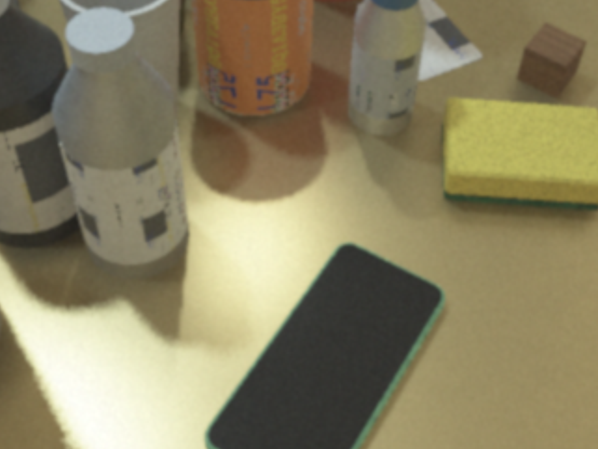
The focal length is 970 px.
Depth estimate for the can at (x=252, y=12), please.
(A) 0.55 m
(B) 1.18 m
A

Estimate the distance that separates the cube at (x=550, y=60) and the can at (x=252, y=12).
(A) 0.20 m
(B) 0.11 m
A

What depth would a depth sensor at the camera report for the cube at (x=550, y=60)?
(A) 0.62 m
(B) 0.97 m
A

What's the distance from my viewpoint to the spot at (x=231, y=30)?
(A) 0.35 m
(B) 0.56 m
B

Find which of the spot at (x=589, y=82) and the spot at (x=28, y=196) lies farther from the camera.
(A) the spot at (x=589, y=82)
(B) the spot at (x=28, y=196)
A

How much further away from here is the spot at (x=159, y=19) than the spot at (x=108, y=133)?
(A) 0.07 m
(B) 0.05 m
A

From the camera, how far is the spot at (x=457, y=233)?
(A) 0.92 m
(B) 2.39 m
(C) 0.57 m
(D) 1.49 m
C

